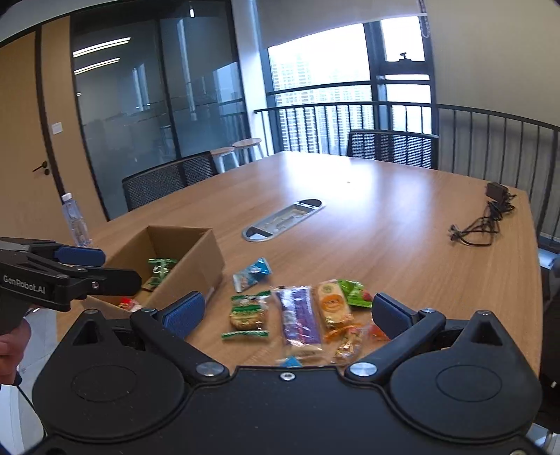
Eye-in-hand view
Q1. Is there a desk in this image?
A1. Yes

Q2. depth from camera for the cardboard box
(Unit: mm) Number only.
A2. 365

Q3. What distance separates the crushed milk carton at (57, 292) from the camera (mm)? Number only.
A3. No crushed milk carton in this image

